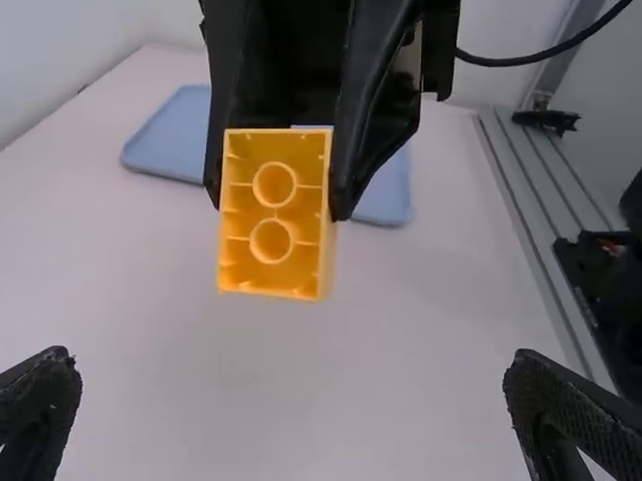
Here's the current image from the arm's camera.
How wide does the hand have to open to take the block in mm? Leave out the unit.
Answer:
31
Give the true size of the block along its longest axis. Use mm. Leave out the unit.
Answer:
46
